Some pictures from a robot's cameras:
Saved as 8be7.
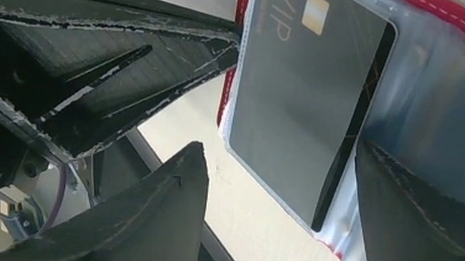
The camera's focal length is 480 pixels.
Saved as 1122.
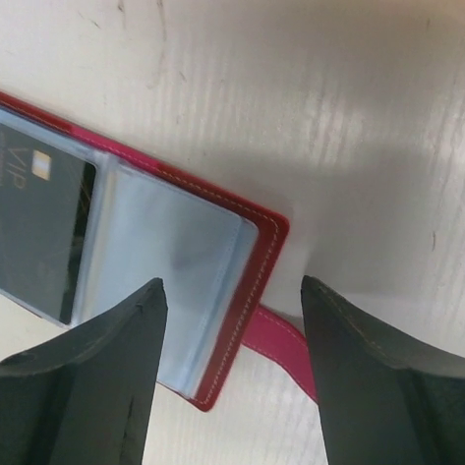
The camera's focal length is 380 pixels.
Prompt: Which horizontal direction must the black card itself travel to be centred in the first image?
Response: left

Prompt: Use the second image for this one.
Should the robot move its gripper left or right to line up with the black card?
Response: left

